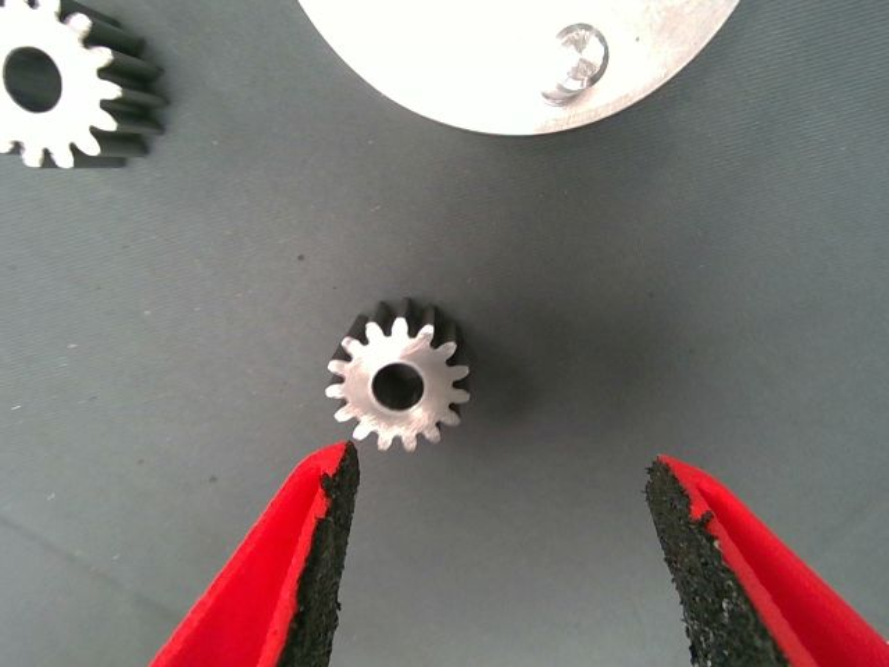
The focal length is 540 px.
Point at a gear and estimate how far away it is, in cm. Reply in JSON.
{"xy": [399, 374], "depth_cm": 16.6}
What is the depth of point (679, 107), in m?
0.15
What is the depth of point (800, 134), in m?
0.15
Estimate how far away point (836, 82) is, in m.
0.15
